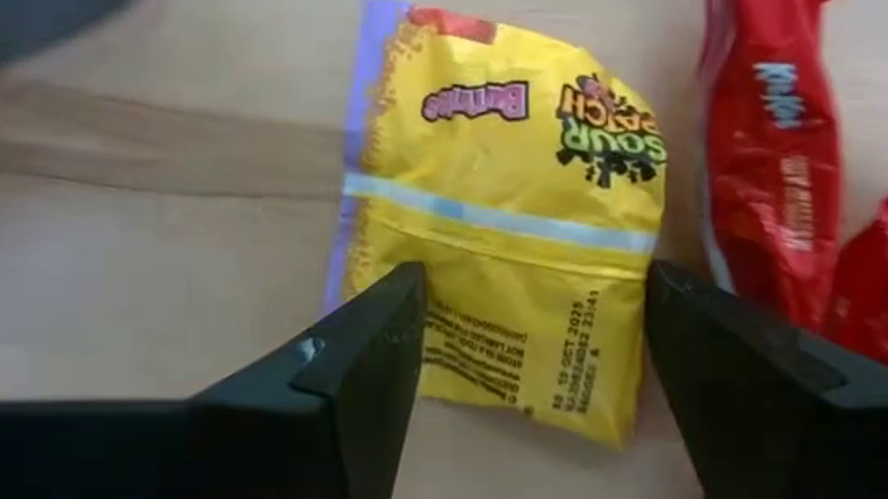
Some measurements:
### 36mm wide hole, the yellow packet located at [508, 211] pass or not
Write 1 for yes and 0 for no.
0

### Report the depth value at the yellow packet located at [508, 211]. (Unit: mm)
103

